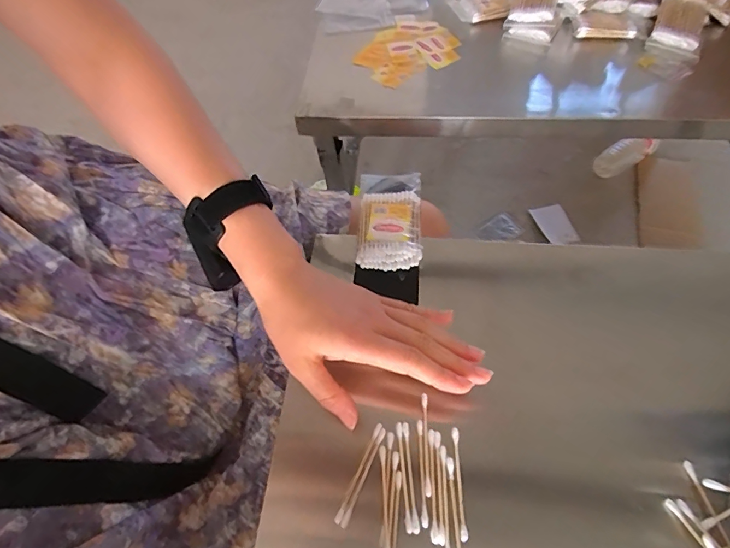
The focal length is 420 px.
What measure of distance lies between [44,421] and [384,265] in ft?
0.986

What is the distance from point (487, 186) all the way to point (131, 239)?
90.3cm

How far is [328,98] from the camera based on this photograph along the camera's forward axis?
0.548 meters

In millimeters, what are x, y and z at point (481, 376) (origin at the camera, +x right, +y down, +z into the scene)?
(80, 71, 293)

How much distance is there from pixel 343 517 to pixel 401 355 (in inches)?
4.89

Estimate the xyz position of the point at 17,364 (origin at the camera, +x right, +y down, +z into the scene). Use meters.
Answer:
(-0.251, 0.066, 0.308)

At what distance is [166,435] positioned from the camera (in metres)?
0.405

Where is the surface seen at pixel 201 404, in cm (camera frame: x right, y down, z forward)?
(-16.8, 13.3, 43.5)

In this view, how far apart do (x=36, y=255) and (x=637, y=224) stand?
1.206 meters

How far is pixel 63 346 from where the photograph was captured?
338 mm

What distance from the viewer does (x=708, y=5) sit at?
1.868ft

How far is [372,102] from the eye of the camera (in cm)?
53.4

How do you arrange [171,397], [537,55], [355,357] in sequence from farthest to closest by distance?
[537,55] > [171,397] > [355,357]

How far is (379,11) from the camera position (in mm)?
637

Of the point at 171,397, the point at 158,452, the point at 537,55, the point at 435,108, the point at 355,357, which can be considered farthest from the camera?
the point at 537,55

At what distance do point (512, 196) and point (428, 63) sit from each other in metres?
0.561

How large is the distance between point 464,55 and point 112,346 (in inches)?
21.91

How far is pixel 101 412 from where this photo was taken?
15.11 inches

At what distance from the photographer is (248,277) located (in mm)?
314

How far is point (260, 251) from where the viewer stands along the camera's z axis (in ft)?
1.010

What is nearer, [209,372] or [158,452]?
[158,452]

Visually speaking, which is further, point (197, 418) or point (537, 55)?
point (537, 55)

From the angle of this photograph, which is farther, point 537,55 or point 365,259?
point 537,55
